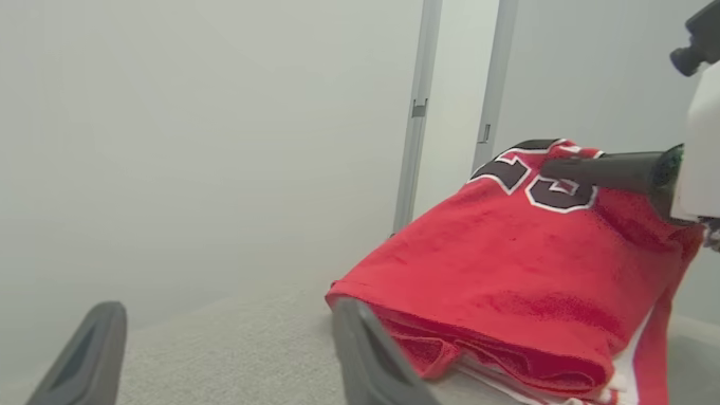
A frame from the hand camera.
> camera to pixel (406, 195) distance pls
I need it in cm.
I'd say 118.4 centimetres.
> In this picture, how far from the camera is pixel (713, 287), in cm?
Depth: 95.5 centimetres.
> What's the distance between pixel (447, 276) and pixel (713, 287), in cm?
Around 77.0 centimetres.
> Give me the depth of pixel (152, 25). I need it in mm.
It's 592 millimetres away.
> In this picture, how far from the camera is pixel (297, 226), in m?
Somewhere near 0.896 metres.
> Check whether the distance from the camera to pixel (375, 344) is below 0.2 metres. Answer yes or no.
Yes
